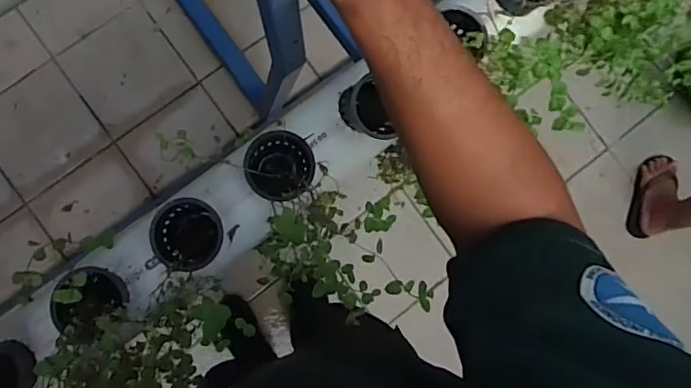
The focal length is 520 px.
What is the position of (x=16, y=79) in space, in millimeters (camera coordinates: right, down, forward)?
(-909, -317, 1325)

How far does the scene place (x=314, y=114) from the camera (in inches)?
24.59

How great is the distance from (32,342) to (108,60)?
1.03 meters

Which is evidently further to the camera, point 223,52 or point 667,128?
point 667,128

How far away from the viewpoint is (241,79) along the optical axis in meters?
1.47

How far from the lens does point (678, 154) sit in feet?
5.61

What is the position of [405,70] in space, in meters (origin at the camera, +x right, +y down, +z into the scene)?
(0.036, -0.078, 0.330)

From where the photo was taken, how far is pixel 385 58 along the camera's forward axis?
1.078ft

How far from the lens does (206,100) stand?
1.46 m

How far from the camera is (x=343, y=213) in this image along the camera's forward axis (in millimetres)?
702

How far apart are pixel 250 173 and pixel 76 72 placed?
1095mm

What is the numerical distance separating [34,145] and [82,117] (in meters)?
0.15

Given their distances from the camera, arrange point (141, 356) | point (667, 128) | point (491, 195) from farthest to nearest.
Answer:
1. point (667, 128)
2. point (141, 356)
3. point (491, 195)

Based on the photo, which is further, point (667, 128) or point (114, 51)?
point (667, 128)

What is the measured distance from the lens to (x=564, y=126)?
635 mm

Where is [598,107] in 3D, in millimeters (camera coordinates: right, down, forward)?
(724, -256, 1621)

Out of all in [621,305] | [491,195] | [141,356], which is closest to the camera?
[621,305]

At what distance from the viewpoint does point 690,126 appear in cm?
170.2

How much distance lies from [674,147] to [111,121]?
65.57 inches

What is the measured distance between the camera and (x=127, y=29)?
1385 mm

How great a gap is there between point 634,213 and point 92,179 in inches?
62.44

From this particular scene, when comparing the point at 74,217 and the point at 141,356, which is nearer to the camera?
the point at 141,356

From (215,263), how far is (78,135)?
3.352 ft
